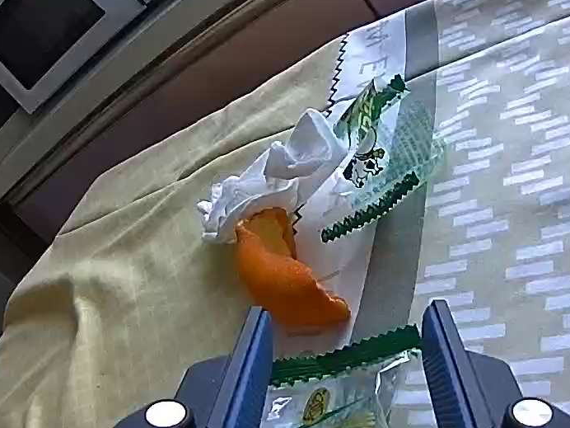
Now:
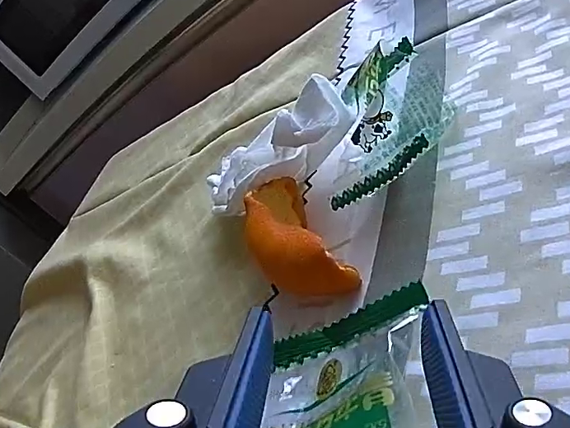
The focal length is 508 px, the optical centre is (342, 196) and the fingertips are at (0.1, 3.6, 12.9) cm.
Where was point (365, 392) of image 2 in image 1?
[348, 427]
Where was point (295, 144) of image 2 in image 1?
[287, 177]
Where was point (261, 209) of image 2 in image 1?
[252, 239]
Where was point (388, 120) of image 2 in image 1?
[380, 157]
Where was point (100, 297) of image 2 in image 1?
[86, 317]
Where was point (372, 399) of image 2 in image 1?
out of view
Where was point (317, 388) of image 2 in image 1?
[304, 413]
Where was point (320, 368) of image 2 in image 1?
[309, 394]
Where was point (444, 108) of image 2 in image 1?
[433, 145]
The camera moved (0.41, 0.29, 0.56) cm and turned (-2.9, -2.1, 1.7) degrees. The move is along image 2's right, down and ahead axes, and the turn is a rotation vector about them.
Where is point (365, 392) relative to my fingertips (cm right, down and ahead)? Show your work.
In image 1: (348, 427)
Lens distortion: too large to triangulate
Estimated depth: about 11.9 cm
Right of the camera: about 0.6 cm
Down from the camera: about 4.8 cm
From the fingertips = (right, down, depth) - fingertips = (0.6, 4.8, 11.9) - (0.1, 3.6, 12.9) = (0.5, 1.2, -1.0) cm
Between the fingers? yes
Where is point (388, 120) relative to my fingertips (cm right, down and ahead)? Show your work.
In image 1: (380, 157)
Lens distortion: small
With the camera's turn undone = (380, 157) rotated by (2.9, 2.1, -1.7) degrees = (397, 129)
Disparity in x = 397 - 388 = 9 px, too small to triangulate
Estimated depth: about 18.6 cm
Right of the camera = (x - centre x) * depth / focal length = (388 - 342) * 18.6 / 508 = 1.7 cm
Down from the camera = (y - centre y) * depth / focal length = (120 - 196) * 18.6 / 508 = -2.8 cm
From the fingertips = (right, down, depth) - fingertips = (1.7, -2.8, 18.6) - (0.1, 3.6, 12.9) = (1.6, -6.4, 5.7) cm
Between the fingers? no
